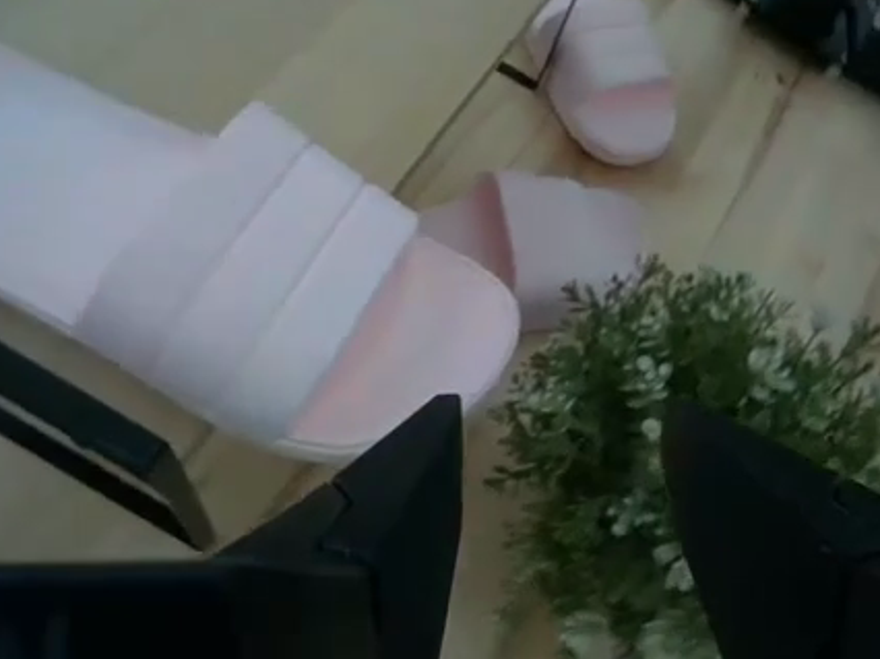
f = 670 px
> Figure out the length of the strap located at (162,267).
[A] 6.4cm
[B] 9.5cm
[B] 9.5cm
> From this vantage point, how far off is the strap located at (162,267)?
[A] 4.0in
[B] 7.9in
[B] 7.9in
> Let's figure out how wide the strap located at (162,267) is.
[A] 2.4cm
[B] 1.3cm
[A] 2.4cm
